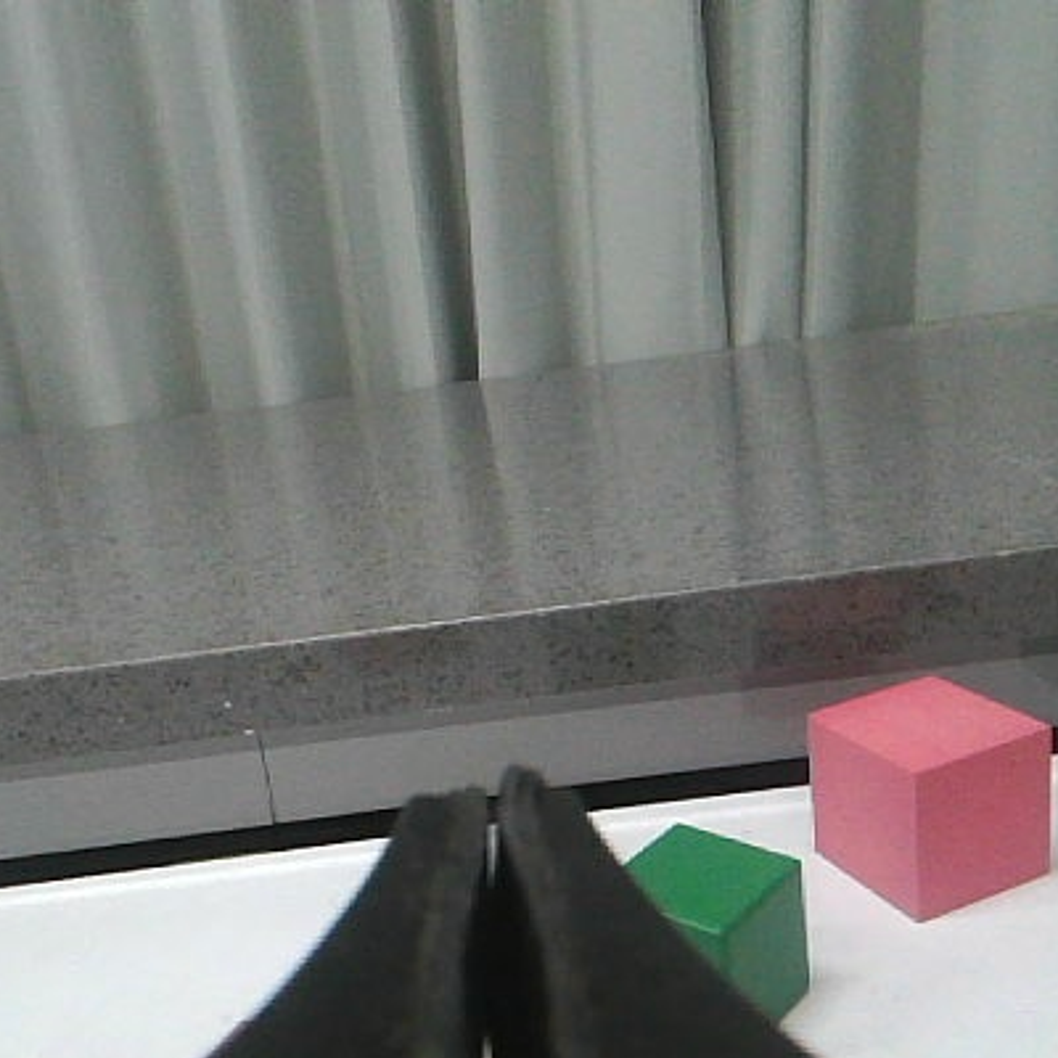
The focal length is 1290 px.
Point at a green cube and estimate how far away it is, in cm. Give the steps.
Pixel: (731, 892)
Edge pixels: (670, 828), (809, 966)
Span in the image = sqrt((809 - 670)**2 + (966 - 828)**2) = 196 px
Actual span ~ 6.2 cm
Distance = focal length * actual span / span in the image = 1290 * 6.2 / 196 = 40.8 cm
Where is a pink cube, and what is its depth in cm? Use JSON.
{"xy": [929, 773], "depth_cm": 44.8}
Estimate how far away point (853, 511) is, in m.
0.612
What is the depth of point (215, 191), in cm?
111.6
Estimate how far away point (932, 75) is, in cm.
114.3
